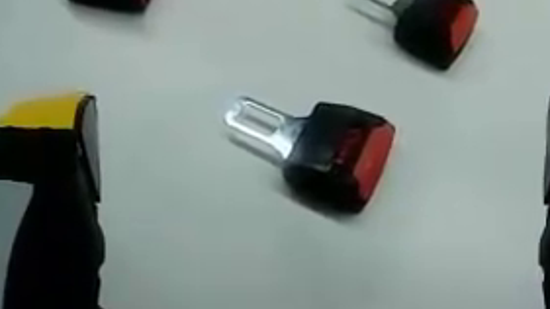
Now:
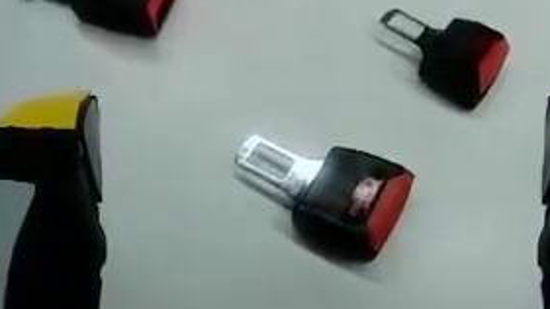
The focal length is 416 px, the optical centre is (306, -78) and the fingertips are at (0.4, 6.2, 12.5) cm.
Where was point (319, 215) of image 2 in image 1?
[308, 166]
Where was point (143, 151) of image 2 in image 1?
[136, 121]
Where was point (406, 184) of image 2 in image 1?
[388, 136]
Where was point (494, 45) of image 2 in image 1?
[463, 9]
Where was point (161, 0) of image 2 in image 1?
out of view
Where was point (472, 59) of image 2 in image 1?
[444, 22]
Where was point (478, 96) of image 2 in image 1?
[451, 57]
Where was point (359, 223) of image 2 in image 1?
[346, 174]
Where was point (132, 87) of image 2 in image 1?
[122, 60]
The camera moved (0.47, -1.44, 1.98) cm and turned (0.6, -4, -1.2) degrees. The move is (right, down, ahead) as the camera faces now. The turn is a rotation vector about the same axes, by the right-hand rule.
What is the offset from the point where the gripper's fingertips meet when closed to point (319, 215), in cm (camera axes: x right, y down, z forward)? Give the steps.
In image 1: (308, 166)
Lens distortion: too large to triangulate
Estimated depth ≈ 15.7 cm
Right of the camera ≈ 0.6 cm
Down from the camera ≈ 13.6 cm
Offset = (right, down, depth) − fingertips = (0.6, 13.6, 15.7) − (0.4, 6.2, 12.5) = (0.2, 7.4, 3.2) cm
If I closed now, would that point be between the fingertips? no
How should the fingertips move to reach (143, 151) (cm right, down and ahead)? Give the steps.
In image 1: (136, 121)
Lens distortion: too large to triangulate
Estimated depth ≈ 20.5 cm
Right of the camera ≈ -9.7 cm
Down from the camera ≈ 13.6 cm
Offset = (right, down, depth) − fingertips = (-9.7, 13.6, 20.5) − (0.4, 6.2, 12.5) = (-10.1, 7.4, 8.0) cm
If I closed now, would that point be between the fingertips? no
